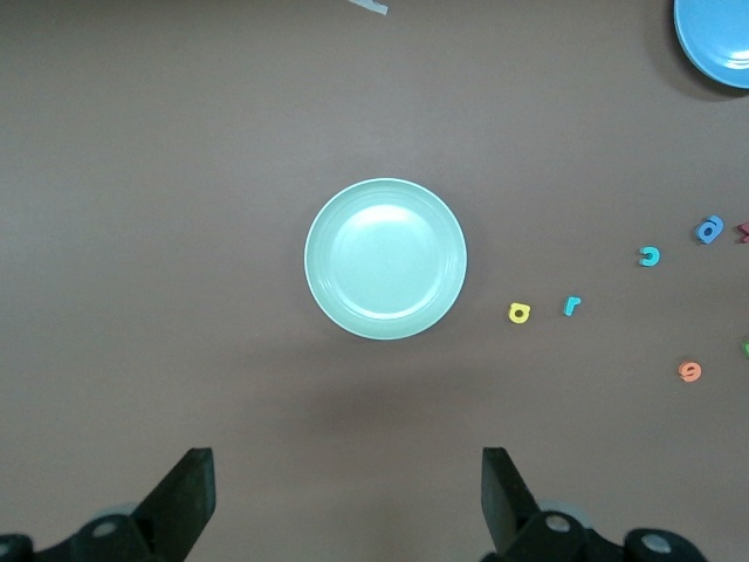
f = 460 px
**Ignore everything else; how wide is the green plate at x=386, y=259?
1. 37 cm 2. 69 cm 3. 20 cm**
3. 20 cm

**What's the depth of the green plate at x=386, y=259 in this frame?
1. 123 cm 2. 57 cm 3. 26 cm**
2. 57 cm

